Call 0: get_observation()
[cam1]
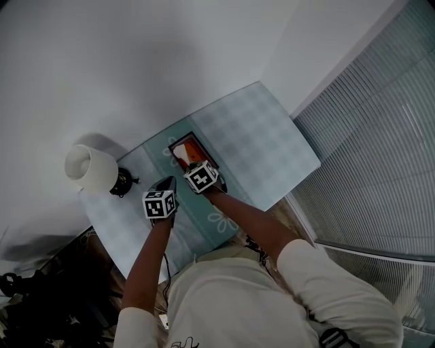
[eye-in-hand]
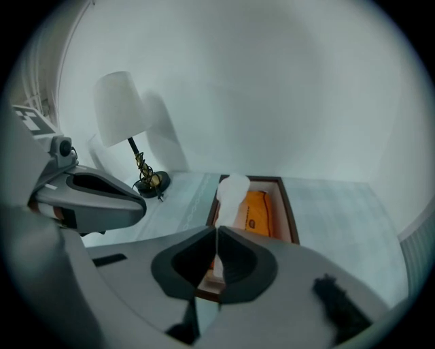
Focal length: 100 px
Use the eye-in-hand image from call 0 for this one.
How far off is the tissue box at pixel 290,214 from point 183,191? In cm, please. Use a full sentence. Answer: As the crow flies, point 183,191 to the tissue box at pixel 290,214 is 30.5 cm.
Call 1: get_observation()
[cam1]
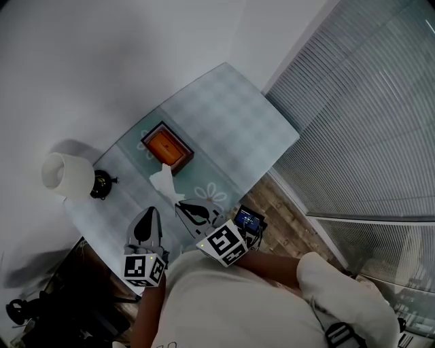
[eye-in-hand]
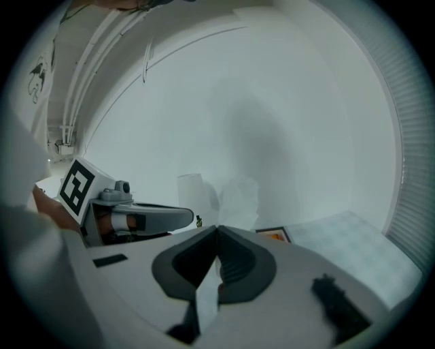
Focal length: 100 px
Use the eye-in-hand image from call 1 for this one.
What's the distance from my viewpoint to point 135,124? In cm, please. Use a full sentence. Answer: Looking through the camera, point 135,124 is about 63.6 cm away.
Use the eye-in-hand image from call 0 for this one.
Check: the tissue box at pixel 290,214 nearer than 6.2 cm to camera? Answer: No
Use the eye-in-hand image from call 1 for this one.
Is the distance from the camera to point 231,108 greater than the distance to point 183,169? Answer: No
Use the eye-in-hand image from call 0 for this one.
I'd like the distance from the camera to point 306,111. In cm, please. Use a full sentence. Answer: From the lens, point 306,111 is about 18.6 cm away.
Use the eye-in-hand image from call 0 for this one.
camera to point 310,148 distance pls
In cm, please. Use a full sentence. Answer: The photo places point 310,148 at a depth of 23.5 cm.
